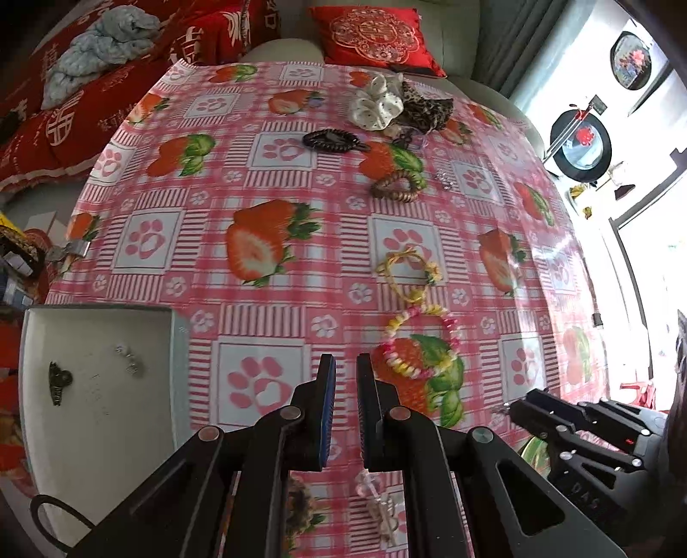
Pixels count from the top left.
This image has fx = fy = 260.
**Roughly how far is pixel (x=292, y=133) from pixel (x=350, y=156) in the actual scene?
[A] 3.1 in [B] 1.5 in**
A

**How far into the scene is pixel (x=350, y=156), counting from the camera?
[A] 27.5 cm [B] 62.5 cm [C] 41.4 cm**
A

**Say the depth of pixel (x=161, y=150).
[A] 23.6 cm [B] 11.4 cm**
A

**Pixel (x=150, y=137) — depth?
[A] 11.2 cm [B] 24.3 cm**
B

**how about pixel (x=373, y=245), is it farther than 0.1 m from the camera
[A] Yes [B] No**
A

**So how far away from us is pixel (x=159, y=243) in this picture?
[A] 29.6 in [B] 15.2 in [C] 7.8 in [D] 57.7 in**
C

